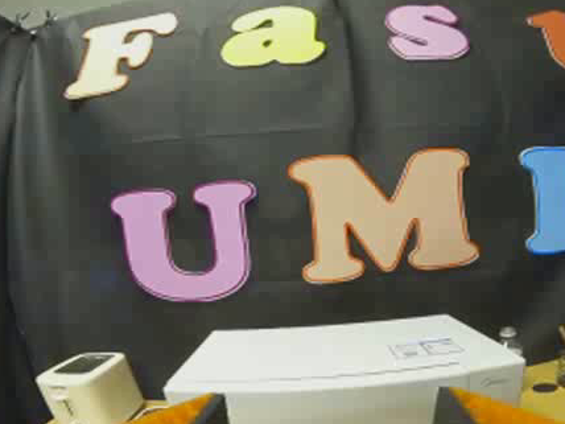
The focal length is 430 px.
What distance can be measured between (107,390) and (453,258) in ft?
2.42

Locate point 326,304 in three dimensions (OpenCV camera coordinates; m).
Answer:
(0.083, 0.201, 0.784)

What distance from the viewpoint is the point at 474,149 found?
79.7cm

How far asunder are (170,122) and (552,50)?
2.986ft

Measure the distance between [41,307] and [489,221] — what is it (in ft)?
3.25

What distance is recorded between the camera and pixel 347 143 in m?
0.81

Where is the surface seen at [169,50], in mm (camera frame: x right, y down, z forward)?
(-259, -410, 863)

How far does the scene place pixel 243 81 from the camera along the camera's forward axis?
33.13 inches

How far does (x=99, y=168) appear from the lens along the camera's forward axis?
0.84m

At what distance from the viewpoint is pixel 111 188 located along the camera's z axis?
0.84m

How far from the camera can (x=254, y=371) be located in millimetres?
509

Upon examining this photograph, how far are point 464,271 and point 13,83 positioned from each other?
1173 millimetres

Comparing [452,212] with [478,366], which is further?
[452,212]

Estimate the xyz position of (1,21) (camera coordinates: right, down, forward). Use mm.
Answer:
(-776, -595, 848)

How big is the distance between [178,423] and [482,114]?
34.68 inches

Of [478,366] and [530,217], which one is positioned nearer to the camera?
[478,366]

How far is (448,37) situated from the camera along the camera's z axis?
825 millimetres

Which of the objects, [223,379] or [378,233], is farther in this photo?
[378,233]

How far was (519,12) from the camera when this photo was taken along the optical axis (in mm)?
824

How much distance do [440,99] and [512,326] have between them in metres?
0.57

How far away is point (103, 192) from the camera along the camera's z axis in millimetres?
836
